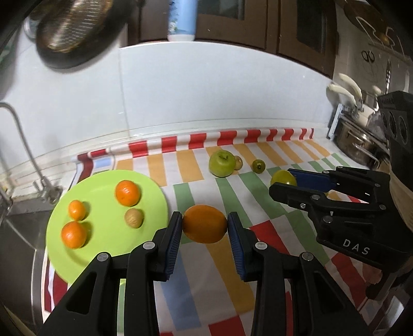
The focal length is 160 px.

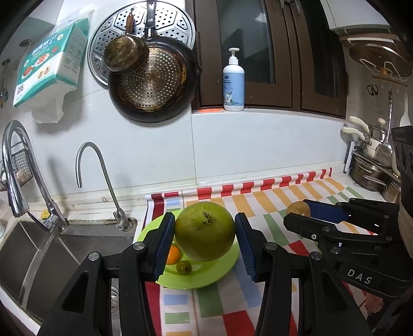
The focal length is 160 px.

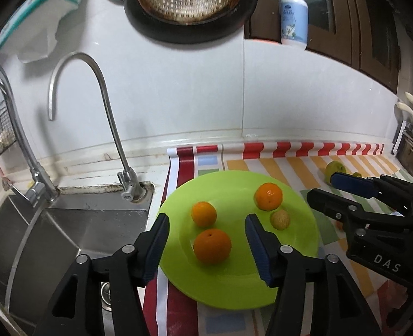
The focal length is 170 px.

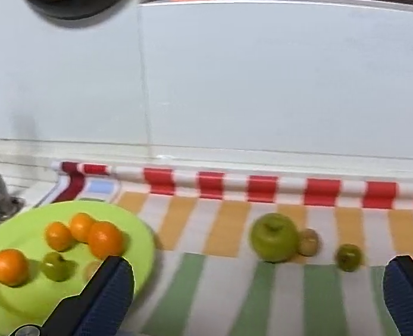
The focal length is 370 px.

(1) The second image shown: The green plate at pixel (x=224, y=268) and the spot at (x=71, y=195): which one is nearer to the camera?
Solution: green plate at pixel (x=224, y=268)
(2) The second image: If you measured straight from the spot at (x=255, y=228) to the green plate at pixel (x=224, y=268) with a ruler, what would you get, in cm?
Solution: 14.5
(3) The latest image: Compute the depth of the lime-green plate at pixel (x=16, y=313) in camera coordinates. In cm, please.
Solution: 29.5
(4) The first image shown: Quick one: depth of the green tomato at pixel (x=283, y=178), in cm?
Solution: 14.2
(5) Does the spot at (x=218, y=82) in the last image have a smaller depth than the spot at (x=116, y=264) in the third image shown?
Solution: no
